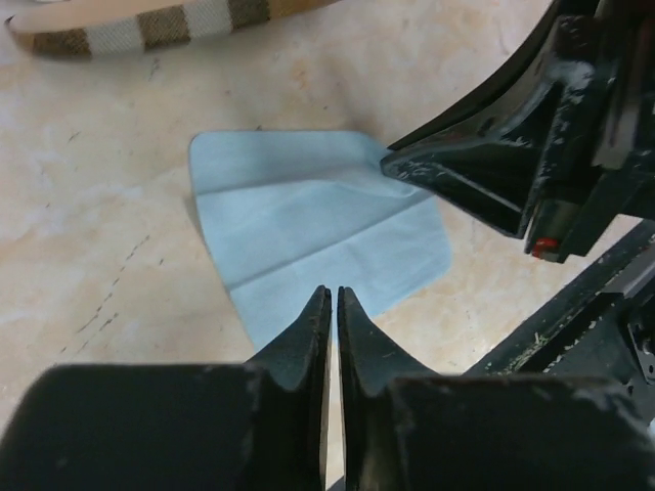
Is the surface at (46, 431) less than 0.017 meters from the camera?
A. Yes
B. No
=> B.
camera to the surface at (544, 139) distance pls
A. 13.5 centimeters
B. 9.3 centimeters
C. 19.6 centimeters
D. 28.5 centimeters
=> A.
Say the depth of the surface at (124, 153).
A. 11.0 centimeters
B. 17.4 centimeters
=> B.
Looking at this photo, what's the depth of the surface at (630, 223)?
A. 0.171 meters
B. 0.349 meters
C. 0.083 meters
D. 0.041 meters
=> B.
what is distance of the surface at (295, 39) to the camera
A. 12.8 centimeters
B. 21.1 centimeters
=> B.
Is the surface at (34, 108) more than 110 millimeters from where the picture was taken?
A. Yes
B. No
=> A.
